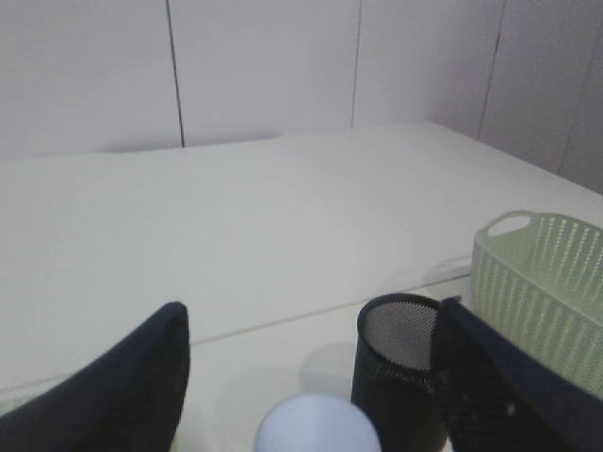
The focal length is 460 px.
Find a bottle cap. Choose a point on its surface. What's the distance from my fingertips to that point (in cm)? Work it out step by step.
Where the fingertips would meet: at (310, 332), depth ≈ 12.0 cm
Bottle cap: at (315, 433), depth ≈ 14.0 cm
Ahead = object depth - fingertip depth = 14.0 - 12.0 = 2.0 cm
Right of the fingertips ≈ 0.2 cm
Down from the fingertips ≈ 3.5 cm
Straight-line distance = √(ahead² + right² + down²) = √(2.0² + 0.2² + 3.5²) = 4.0 cm
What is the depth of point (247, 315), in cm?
48.7
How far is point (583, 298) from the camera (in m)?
0.50
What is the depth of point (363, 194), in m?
0.76
